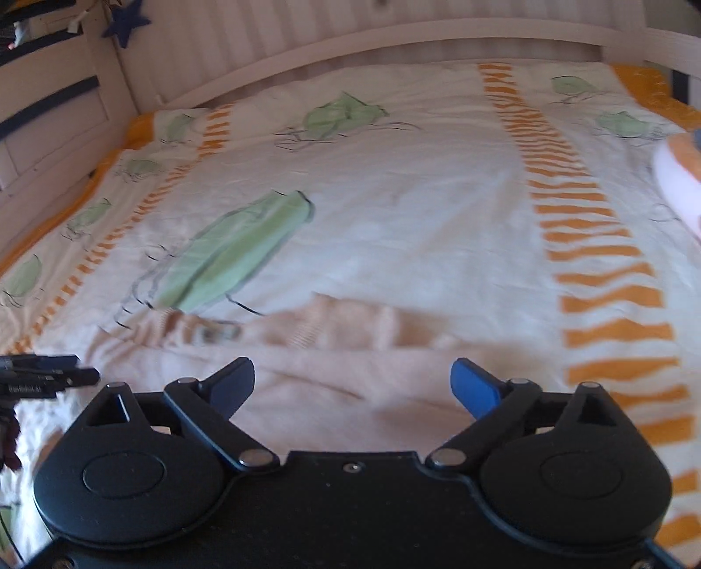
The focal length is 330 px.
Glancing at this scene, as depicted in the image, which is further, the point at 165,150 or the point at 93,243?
the point at 165,150

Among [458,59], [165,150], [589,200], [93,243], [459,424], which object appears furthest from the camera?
[165,150]

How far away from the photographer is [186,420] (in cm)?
6.8

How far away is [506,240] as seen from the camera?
11.31 inches

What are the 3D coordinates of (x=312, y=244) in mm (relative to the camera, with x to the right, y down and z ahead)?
(-45, -45, 353)

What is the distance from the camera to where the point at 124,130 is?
3.357ft

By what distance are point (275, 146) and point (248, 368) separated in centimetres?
74.5

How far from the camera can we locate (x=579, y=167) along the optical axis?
1.195 ft

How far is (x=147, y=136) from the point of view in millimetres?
995

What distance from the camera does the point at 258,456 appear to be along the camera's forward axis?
5.7 cm

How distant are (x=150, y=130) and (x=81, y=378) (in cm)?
117.3

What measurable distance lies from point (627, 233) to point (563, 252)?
89 millimetres

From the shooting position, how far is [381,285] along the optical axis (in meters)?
0.276

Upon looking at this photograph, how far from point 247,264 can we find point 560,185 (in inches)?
15.61

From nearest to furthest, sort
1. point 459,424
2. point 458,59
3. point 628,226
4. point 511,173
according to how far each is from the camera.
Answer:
point 459,424, point 628,226, point 511,173, point 458,59

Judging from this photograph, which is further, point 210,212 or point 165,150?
point 165,150

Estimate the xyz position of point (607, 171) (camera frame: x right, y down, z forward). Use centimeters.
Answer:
(35.9, -16.3, 33.9)

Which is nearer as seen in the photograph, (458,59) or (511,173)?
(511,173)

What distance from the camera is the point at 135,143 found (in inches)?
39.59

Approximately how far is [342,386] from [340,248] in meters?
0.168

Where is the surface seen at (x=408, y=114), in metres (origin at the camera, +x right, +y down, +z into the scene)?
(0.126, -0.398, 0.677)

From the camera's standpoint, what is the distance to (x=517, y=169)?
0.386m

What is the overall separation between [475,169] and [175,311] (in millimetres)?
413
